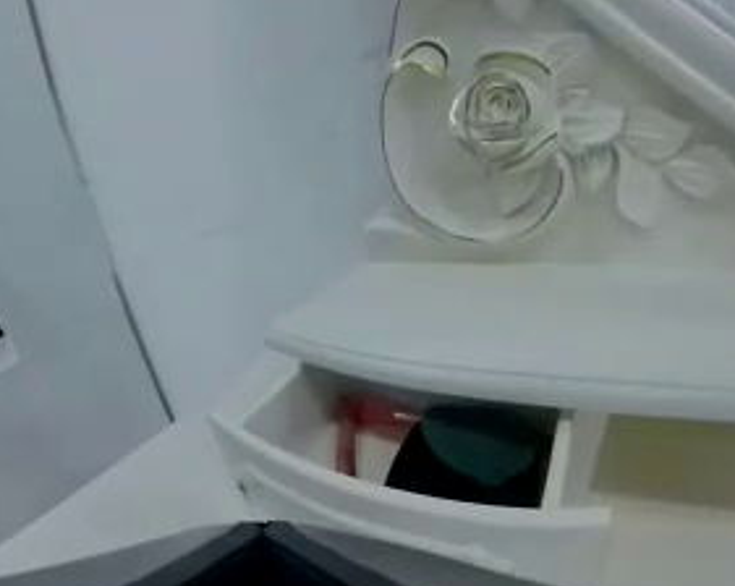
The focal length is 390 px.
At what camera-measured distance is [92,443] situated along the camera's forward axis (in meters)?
0.65

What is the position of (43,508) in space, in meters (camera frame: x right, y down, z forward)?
(-0.640, 0.443, 0.550)

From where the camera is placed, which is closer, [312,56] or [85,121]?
[312,56]

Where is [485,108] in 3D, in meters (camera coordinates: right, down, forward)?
(0.070, -0.105, 0.223)

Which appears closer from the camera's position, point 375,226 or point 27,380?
point 375,226

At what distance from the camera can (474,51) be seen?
22.2 cm

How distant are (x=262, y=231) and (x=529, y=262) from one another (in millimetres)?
293

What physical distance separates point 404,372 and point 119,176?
2.027 feet

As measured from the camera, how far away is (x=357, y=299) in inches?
10.01

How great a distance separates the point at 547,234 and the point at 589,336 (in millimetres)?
90

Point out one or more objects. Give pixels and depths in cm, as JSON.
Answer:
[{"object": "small cream drawer", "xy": [401, 506], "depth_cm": 12.0}]

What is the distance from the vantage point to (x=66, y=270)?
60.3 cm

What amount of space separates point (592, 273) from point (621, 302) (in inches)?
1.46

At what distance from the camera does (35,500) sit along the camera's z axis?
1.761 feet

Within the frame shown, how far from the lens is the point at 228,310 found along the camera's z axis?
530 millimetres

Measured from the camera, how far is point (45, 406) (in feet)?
1.86

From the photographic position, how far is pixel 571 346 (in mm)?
167
